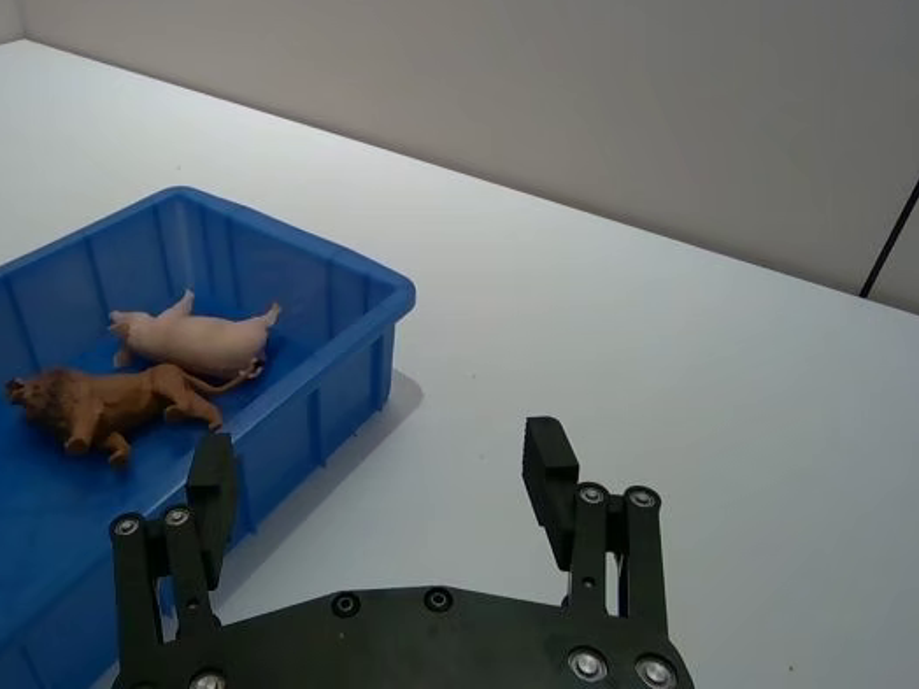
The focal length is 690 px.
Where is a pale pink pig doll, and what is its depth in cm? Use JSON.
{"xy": [220, 348], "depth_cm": 36.4}
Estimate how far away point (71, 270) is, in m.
0.37
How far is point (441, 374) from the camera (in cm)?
39.1
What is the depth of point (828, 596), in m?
0.28
